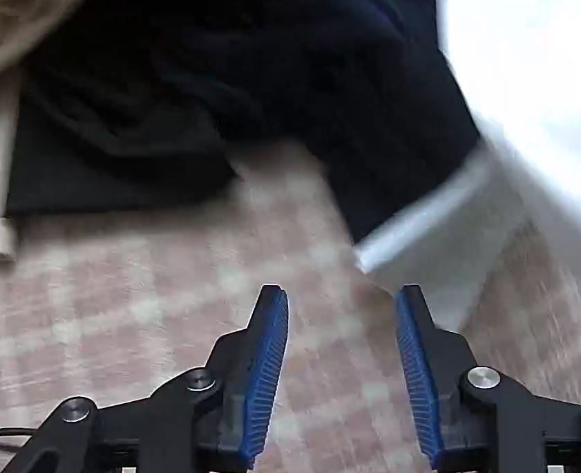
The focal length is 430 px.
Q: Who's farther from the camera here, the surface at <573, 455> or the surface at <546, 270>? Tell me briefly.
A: Looks like the surface at <546, 270>.
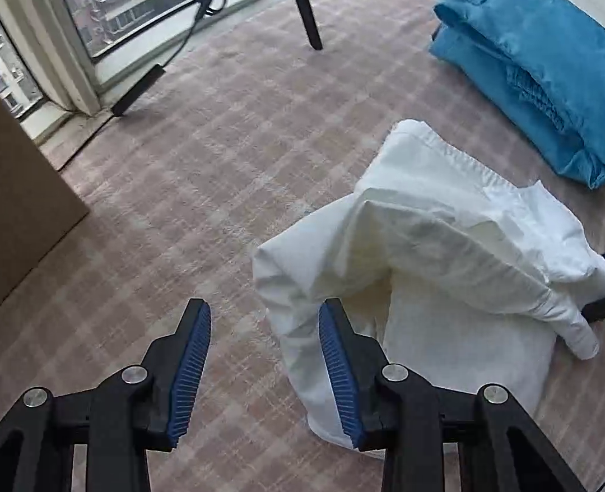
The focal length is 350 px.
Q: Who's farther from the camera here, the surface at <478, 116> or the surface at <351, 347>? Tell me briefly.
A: Looks like the surface at <478, 116>.
